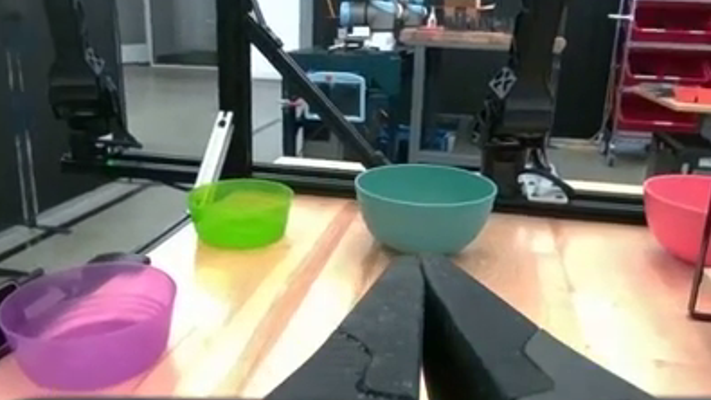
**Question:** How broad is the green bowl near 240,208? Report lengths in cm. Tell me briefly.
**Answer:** Edge to edge, the green bowl near 240,208 spans 10.4 cm.

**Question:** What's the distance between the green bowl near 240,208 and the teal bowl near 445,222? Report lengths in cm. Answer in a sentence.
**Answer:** A straight line from the green bowl near 240,208 to the teal bowl near 445,222 would be 23.1 cm long.

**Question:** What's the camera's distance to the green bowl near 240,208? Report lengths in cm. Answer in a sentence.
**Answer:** The distance from the camera to the green bowl near 240,208 is 64.7 cm.

